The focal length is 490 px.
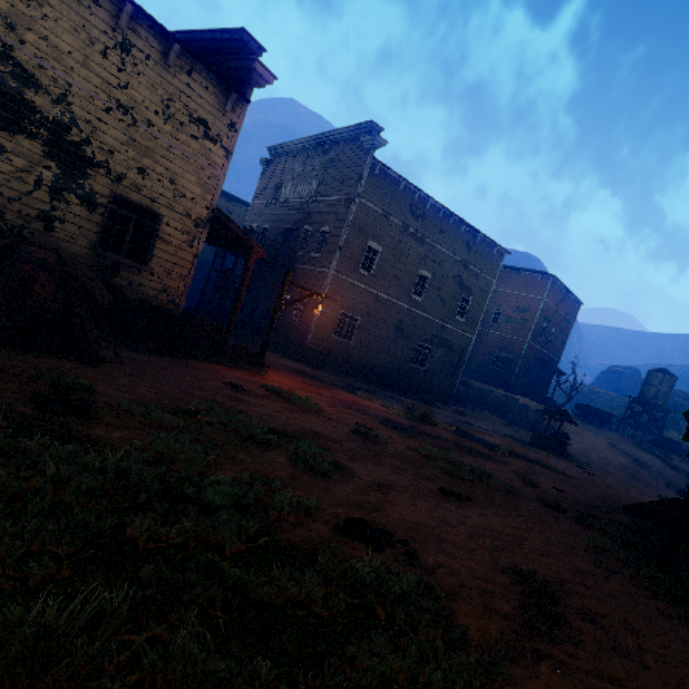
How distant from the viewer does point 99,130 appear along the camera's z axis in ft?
40.1

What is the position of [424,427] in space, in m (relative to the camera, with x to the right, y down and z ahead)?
(2.74, 2.87, 16.51)

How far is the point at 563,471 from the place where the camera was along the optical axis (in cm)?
1697

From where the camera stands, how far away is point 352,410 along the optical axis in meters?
14.7

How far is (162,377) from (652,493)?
21343 millimetres

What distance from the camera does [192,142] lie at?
13.9 metres

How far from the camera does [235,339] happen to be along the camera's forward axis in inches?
1054

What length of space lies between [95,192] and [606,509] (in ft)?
47.9

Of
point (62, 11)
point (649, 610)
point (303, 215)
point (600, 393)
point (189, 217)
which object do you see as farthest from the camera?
point (600, 393)

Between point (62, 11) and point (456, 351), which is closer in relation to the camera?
point (62, 11)

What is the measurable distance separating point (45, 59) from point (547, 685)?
1348cm

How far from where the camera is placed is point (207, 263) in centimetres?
4766

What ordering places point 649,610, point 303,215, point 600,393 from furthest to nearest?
point 600,393 > point 303,215 > point 649,610

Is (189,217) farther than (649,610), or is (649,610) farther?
(189,217)

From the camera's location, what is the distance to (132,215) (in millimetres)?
13164

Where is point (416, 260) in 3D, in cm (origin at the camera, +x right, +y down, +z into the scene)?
(428, -478, 2922)

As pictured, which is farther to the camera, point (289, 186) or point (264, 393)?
point (289, 186)

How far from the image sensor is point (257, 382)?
45.0ft

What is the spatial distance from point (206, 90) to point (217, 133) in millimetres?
999

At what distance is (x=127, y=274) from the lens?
1349 cm

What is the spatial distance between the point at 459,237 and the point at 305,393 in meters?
19.5

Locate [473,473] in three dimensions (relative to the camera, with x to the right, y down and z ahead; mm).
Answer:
(2977, 2991, 10902)

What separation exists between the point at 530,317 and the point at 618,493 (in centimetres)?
2935
